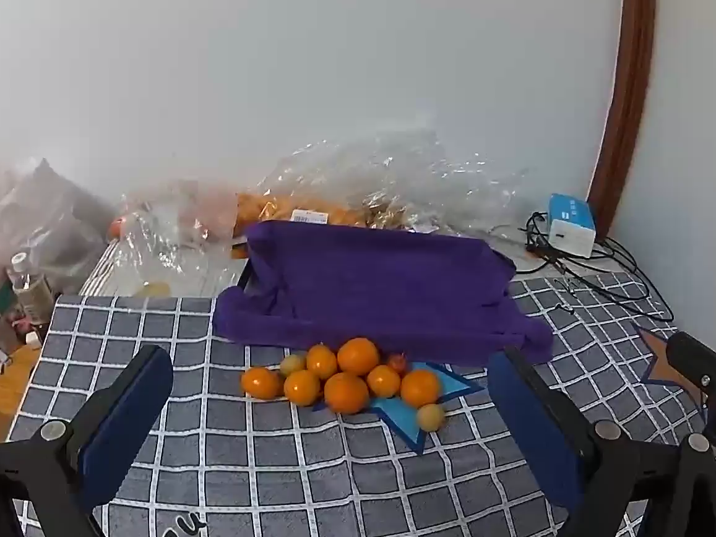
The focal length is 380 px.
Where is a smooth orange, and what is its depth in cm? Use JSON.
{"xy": [345, 393], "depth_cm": 31.8}
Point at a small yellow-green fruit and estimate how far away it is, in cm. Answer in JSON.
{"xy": [431, 417], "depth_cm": 30.5}
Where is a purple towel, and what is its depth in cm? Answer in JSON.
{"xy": [431, 297], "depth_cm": 46.8}
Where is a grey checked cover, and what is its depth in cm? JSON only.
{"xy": [276, 507], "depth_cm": 23.9}
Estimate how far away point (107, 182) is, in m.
0.63
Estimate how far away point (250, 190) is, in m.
0.59
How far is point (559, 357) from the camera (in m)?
0.38
